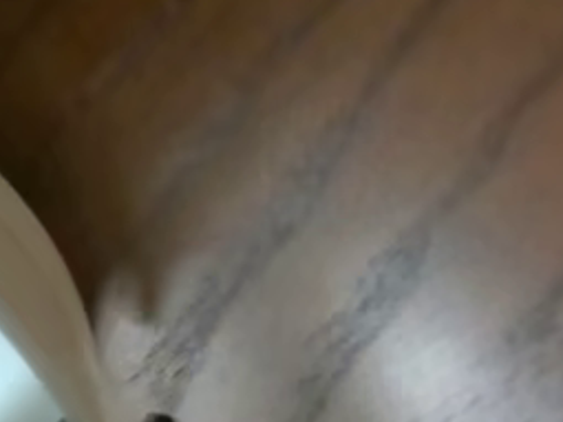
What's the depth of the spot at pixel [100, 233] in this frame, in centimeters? That's 10.0 centimeters.
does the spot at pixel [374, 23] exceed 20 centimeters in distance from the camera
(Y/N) N
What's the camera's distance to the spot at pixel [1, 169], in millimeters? Approximately 93 millimeters.
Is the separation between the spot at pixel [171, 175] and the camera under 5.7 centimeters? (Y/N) N
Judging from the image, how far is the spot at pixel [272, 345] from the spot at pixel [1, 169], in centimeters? About 4.9 centimeters, straight-line.
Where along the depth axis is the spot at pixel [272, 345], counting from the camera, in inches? It's 4.5 inches away.
